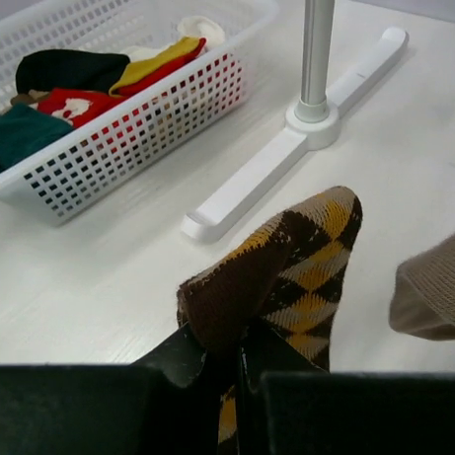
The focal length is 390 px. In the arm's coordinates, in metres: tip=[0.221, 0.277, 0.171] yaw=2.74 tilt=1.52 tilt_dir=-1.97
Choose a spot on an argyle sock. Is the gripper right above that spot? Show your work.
Argyle sock: pixel (291, 276)
Where the gripper would land: (260, 401)
Error right in the picture ≈ 0.025 m
Error up in the picture ≈ -0.007 m, after correcting for the viewing angle (in raw pixels, the point is above the landing spot)
Picture right, in the arm's axes = (cos(yaw), sin(yaw)) = (cos(2.74), sin(2.74)) = (-0.920, 0.391)
Picture up, in the arm's axes = (-sin(yaw), cos(yaw)) = (-0.391, -0.920)
Move = error right × picture right + error up × picture up = 0.025 × (-0.920, 0.391) + (-0.007) × (-0.391, -0.920) = (-0.020, 0.016) m
Target = tip + move = (0.221, 0.277) + (-0.020, 0.016) = (0.201, 0.293) m
Length of the move = √((-0.020)² + 0.016²) = 0.026 m
Lined up (within 0.02 m)? 0.026 ≥ 0.02, so no
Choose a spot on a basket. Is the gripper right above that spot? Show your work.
Basket: pixel (63, 178)
Where the gripper would land: (260, 401)
Error right in the picture ≈ -0.162 m
Error up in the picture ≈ 0.177 m
Picture right, in the arm's axes = (cos(yaw), sin(yaw)) = (cos(2.74), sin(2.74)) = (-0.920, 0.391)
Picture up, in the arm's axes = (-sin(yaw), cos(yaw)) = (-0.391, -0.920)
Move = error right × picture right + error up × picture up = -0.162 × (-0.920, 0.391) + 0.177 × (-0.391, -0.920) = (0.080, -0.226) m
Target = tip + move = (0.221, 0.277) + (0.080, -0.226) = (0.301, 0.051) m
Length of the move = √(0.080² + (-0.226)²) = 0.240 m
Lined up (within 0.02 m)? 0.240 ≥ 0.02, so no
